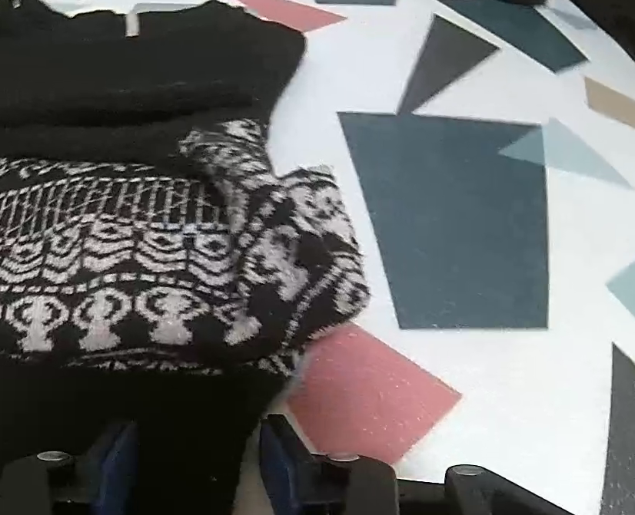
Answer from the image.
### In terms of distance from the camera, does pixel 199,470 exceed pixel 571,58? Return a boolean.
false

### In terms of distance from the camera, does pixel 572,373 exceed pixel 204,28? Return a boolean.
false

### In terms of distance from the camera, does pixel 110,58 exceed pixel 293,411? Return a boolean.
true

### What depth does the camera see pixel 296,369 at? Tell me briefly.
187 mm.

